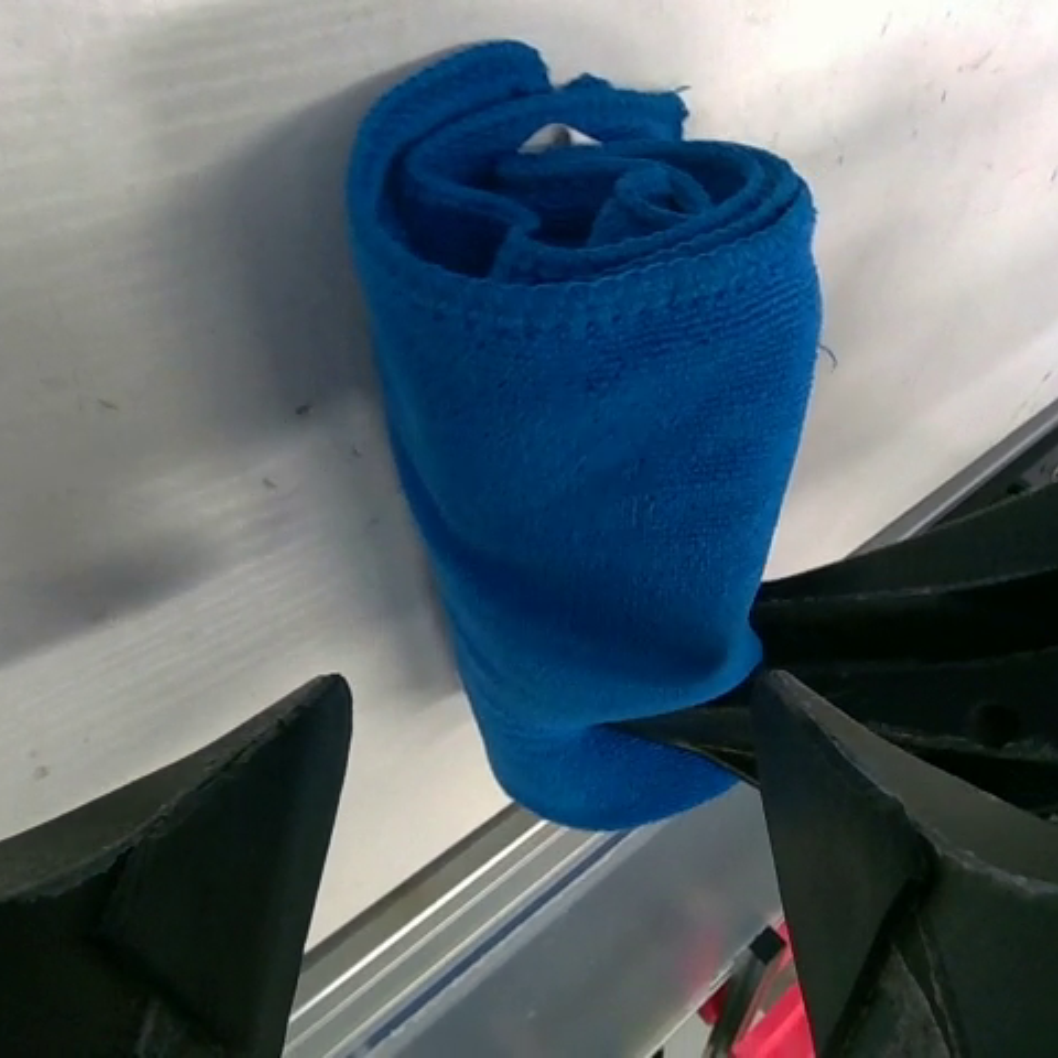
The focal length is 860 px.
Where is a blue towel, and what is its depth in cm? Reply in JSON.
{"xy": [598, 309], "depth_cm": 10.6}
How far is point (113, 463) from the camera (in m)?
0.135
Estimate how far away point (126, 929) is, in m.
0.074
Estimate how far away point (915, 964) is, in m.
0.077
